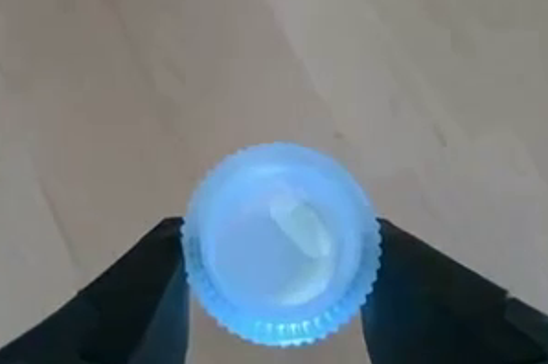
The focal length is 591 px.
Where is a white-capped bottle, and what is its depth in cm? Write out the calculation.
Position in the image: (284, 244)
Endpoints: (280, 144), (280, 346)
Size in the image = 346 - 144 = 202 px
True size ≈ 3.1 cm
Depth = focal length × true size / size in the image = 591 × 3.1 / 202 = 9.1 cm
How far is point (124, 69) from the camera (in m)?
0.200
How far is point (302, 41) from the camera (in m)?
0.194
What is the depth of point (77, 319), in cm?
6.8
